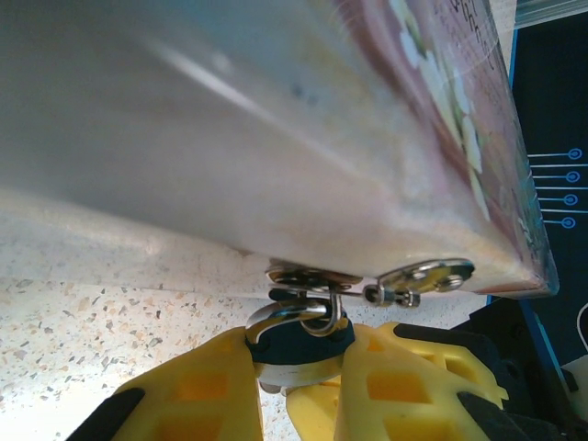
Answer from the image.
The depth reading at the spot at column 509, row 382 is 12.3 cm.
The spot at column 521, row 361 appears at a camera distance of 13.4 cm.
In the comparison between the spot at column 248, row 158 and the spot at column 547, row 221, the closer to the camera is the spot at column 248, row 158.
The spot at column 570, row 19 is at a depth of 59.3 cm.
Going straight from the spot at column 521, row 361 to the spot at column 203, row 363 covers 12.4 cm.
